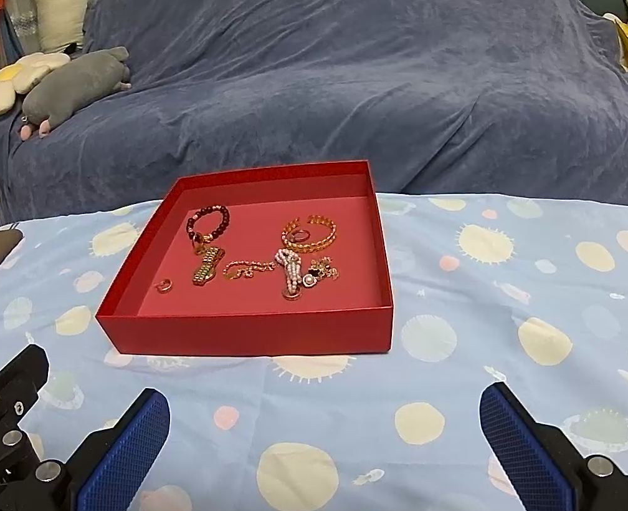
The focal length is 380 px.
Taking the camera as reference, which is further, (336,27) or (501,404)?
(336,27)

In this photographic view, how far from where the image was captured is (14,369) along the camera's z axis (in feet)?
0.363

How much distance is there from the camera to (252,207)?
1.551ft

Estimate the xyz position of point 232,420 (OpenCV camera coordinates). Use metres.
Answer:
(-0.059, 0.117, 0.253)

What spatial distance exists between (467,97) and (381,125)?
236 millimetres

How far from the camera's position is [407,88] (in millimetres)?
846

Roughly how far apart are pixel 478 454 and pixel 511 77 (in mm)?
1029

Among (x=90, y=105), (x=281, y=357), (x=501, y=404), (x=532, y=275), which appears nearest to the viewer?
(x=501, y=404)

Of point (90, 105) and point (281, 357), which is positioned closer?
point (281, 357)

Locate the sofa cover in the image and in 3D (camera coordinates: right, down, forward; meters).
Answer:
[352,57], at (0.113, -0.601, 1.053)

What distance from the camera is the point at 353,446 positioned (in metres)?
0.231

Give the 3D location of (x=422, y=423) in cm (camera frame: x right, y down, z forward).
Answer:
(7.4, 11.5, 23.9)

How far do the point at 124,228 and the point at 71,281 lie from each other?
103mm

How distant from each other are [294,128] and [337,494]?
0.780 meters

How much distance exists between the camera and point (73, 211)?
98.5 cm

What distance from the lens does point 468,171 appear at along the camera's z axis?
2.722 ft

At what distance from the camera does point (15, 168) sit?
37.00 inches

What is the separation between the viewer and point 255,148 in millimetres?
871
